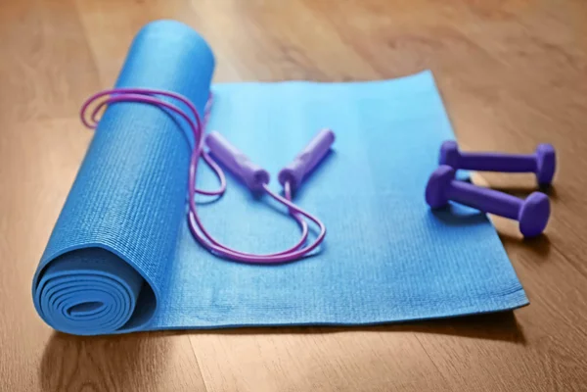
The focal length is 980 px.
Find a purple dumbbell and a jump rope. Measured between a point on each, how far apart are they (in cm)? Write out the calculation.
Purple dumbbell: pixel (488, 201), depth ≈ 120.6 cm
Jump rope: pixel (233, 165), depth ≈ 130.5 cm
Difference across the image ≈ 32.4 cm
Depth difference = 130.5 − 120.6 = 9.9 cm
Total distance = √(difference across the image² + depth difference²) = √(32.4² + 9.9²) = 33.9 cm
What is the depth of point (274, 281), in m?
1.15
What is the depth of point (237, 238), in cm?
120.7
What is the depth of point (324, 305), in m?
1.12
